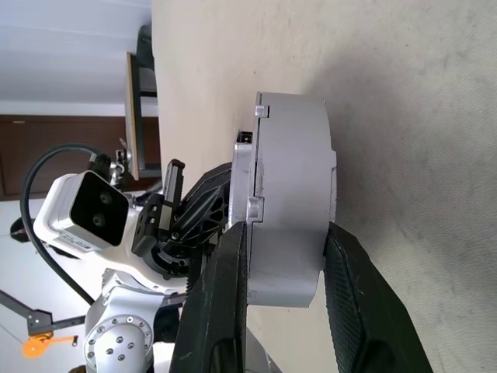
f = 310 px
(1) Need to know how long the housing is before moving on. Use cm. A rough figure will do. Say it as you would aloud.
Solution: seven centimetres
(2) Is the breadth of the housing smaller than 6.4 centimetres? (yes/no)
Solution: yes
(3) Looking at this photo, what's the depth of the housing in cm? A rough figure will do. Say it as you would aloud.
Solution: nine centimetres
